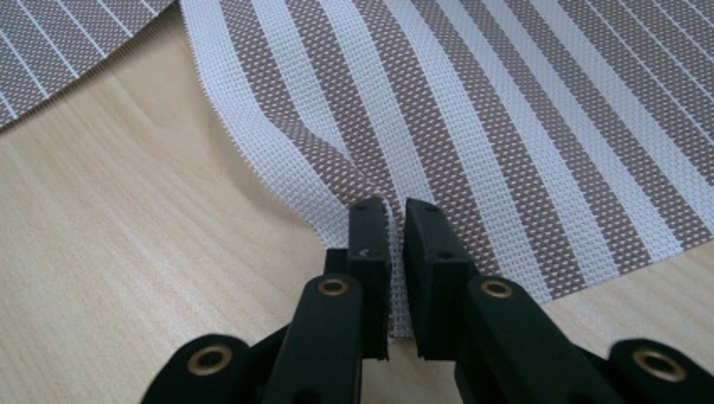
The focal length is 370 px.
<question>Camera distance of the point at (155, 160)?
A: 27.9 cm
B: 6.2 cm
C: 13.1 cm</question>
<answer>C</answer>
<question>the depth at the point at (605, 350)?
A: 9.9 cm
B: 5.2 cm
C: 18.8 cm</question>
<answer>A</answer>
<question>Work out how far the point at (127, 58) is from the camera's viewpoint.
A: 7.7 cm
B: 29.0 cm
C: 4.0 cm
D: 15.0 cm</question>
<answer>D</answer>
<question>How much distance lies between the point at (386, 154) and the point at (19, 374), point to point?
A: 12.6 cm
B: 4.9 cm
C: 3.1 cm
D: 7.9 cm</question>
<answer>A</answer>
<question>What's the distance from my viewpoint to the point at (386, 154)?
A: 78.2 cm
B: 11.4 cm
C: 41.1 cm
D: 21.6 cm</question>
<answer>B</answer>
<question>So how far away from us is the point at (19, 374) in this picture?
A: 10.6 cm
B: 55.6 cm
C: 18.4 cm
D: 32.0 cm</question>
<answer>A</answer>
